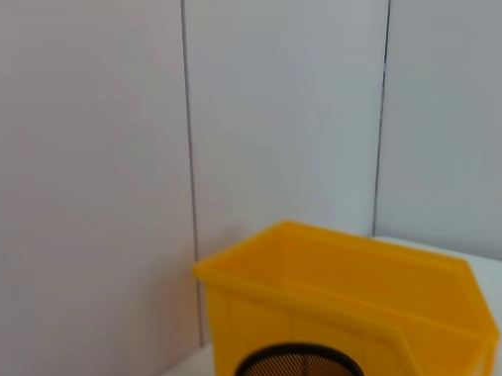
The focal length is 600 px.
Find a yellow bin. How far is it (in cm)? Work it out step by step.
Position in the image: (405, 311)
Endpoints: (208, 310), (491, 372)
Span in pixels = sqrt((491 - 208)^2 + (372 - 310)^2) = 290 px
Physical span ≈ 23.9 cm
Distance from the camera = focal length * physical span / span in pixels = 600 * 23.9 / 290 = 49.4 cm
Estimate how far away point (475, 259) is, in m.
0.80
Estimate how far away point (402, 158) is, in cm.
86.2
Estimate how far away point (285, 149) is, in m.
0.66
